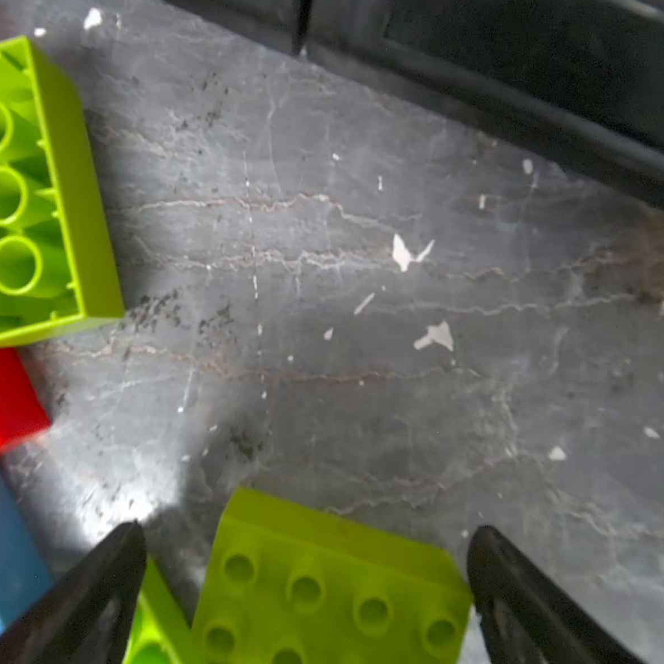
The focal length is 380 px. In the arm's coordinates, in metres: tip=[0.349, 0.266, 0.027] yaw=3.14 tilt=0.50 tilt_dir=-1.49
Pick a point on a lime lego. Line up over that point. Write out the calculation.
Lime lego: at (335, 585)
Going straight down, the gripper lands at: (305, 541)
Offset right in the picture ~ 0.007 m
Offset up in the picture ~ -0.007 m
Picture right, in the arm's axes = (cos(yaw), sin(yaw)) = (cos(3.14), sin(3.14)) = (-1.000, 0.002)
Picture up, in the arm's axes = (-sin(yaw), cos(yaw)) = (-0.002, -1.000)
Move = offset right * picture right + offset up * picture up = 0.007 * (-1.000, 0.002) + (-0.007) * (-0.002, -1.000) = (-0.007, 0.007) m
Target = tip + move = (0.349, 0.266) + (-0.007, 0.007) = (0.342, 0.273) m
Distance to move = sqrt((-0.007)**2 + 0.007**2) = 0.010 m
Already lined up (within 0.02 m)? 0.010 < 0.02, so yes
